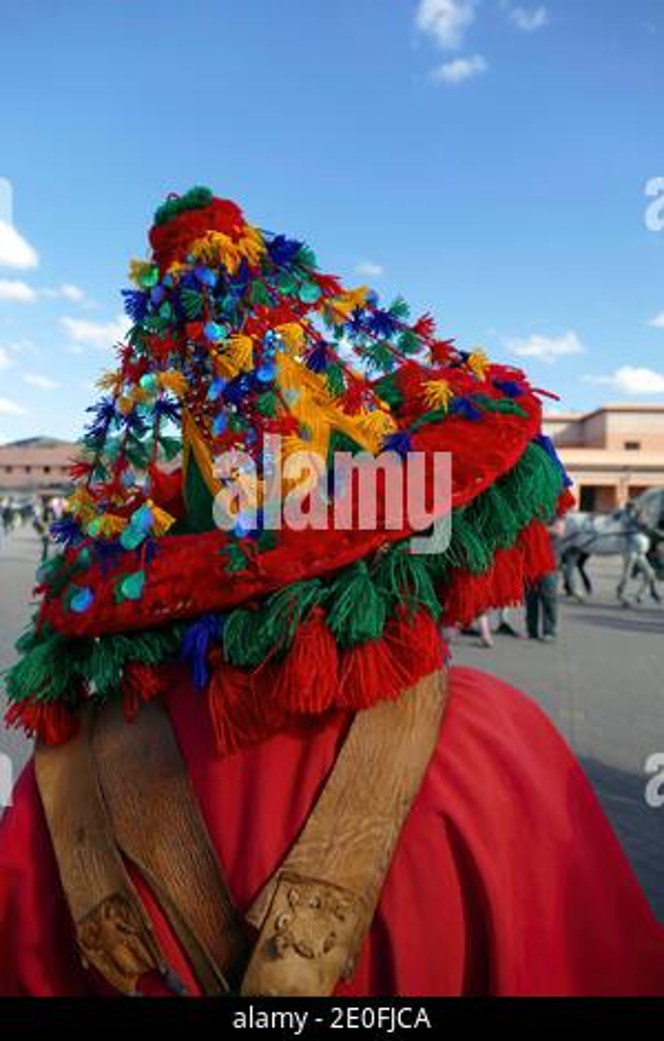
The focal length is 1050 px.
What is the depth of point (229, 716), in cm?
96.1
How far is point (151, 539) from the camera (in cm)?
105.3
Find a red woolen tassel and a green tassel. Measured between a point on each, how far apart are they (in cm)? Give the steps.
Red woolen tassel: pixel (308, 670), depth ≈ 92.5 cm
Green tassel: pixel (357, 607), depth ≈ 92.4 cm
Offset in the image plane ≈ 6.9 cm
Depth offset = 92.5 − 92.4 = 0.1 cm
Straight-line distance = √(offset in the image plane² + depth offset²) = √(6.9² + 0.1²) = 6.9 cm
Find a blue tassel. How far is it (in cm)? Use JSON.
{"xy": [202, 645], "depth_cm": 96.3}
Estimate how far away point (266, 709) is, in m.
0.952
